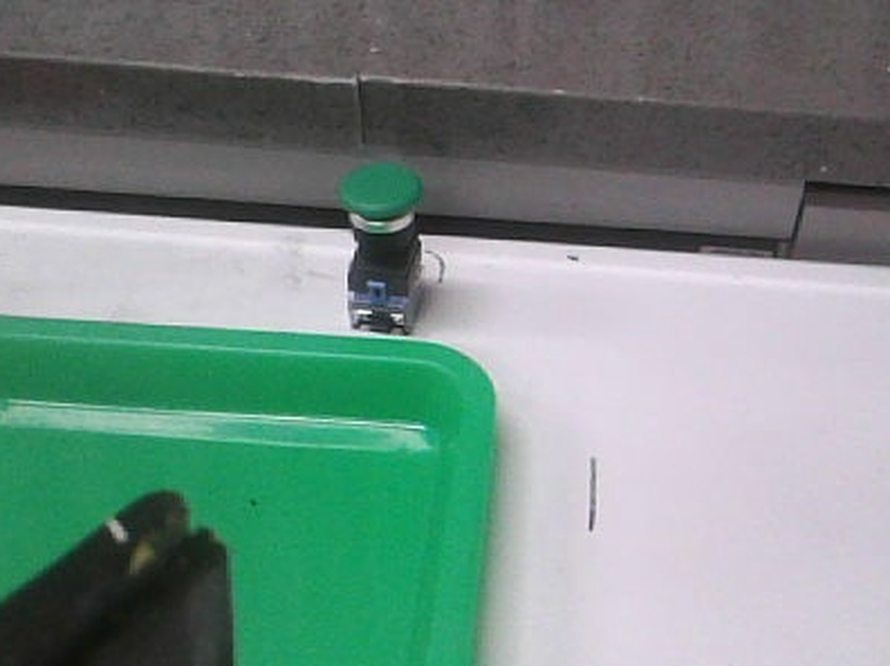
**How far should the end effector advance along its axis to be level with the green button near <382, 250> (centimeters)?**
37.1 cm

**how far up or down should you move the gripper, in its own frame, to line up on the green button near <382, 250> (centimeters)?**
10.0 cm down

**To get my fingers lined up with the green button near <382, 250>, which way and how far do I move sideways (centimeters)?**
7.8 cm to the left

